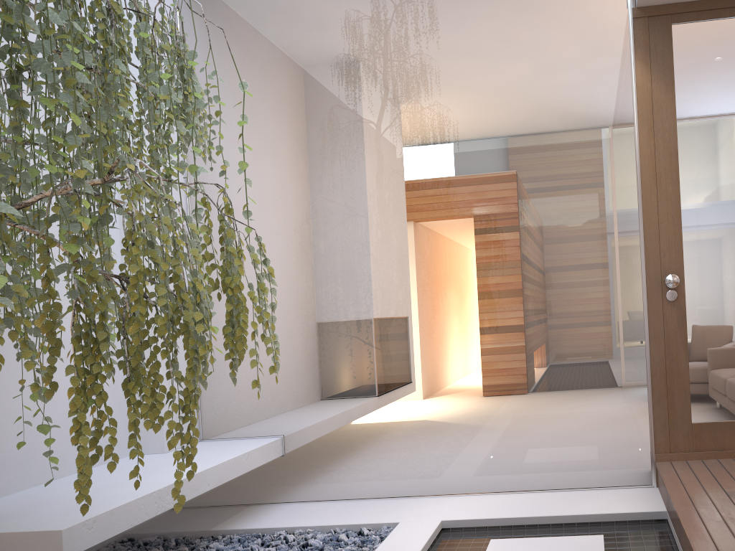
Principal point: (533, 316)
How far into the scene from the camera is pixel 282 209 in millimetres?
3444

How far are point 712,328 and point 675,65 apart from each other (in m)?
1.43

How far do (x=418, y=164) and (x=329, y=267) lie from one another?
760mm

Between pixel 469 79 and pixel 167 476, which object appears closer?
pixel 167 476

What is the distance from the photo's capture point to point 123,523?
7.45 ft

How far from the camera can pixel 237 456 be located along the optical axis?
3.01 metres

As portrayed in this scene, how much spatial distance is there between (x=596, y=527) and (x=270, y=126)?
284 cm

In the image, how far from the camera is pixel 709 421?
326 cm

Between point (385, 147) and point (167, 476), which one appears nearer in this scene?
point (167, 476)

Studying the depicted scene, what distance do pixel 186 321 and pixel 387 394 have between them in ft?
6.65

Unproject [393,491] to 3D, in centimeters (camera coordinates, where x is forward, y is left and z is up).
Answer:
(341, 79, -99)

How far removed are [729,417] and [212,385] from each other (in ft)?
9.62

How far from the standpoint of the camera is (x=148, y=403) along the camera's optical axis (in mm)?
1349

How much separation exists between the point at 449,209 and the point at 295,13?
4.72ft

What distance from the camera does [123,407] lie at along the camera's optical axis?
318 centimetres

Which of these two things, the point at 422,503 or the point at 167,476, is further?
the point at 422,503

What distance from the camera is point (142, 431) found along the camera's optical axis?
3220mm

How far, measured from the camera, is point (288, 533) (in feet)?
9.99

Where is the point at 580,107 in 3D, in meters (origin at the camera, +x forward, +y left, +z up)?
(3.30, -0.21, 1.14)

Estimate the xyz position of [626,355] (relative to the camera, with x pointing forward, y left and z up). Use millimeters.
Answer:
(3290, -492, -214)

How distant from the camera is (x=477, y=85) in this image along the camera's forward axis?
3341 millimetres
